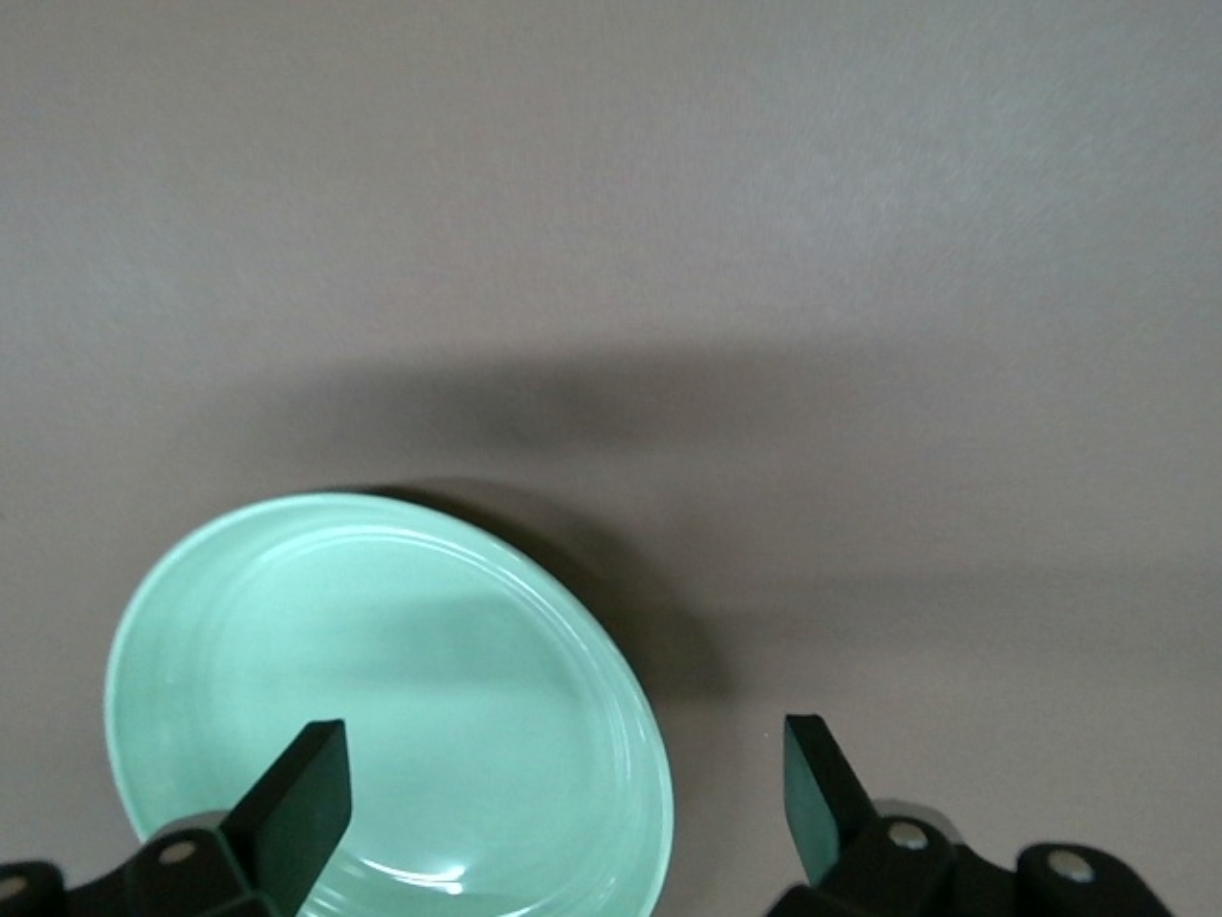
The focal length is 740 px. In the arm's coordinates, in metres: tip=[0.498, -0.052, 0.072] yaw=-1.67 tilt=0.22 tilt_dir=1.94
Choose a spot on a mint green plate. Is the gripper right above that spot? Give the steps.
Mint green plate: at (382, 707)
Spot straight below the gripper: (608, 637)
Offset right in the image ≈ -0.086 m
Offset up in the image ≈ -0.046 m
Image right, in the arm's axes = (cos(yaw), sin(yaw)) = (cos(-1.67), sin(-1.67)) = (-0.099, -0.995)
Image up, in the arm's axes = (-sin(yaw), cos(yaw)) = (0.995, -0.099)
Move = offset right · image right + offset up · image up = -0.086 · (-0.099, -0.995) + (-0.046) · (0.995, -0.099) = (-0.037, 0.090) m
Goal = tip + move = (0.498, -0.052) + (-0.037, 0.090) = (0.461, 0.038) m
Length of the move = √((-0.037)² + 0.090²) = 0.097 m
Lined up (within 0.02 m)? 0.097 ≥ 0.02, so no
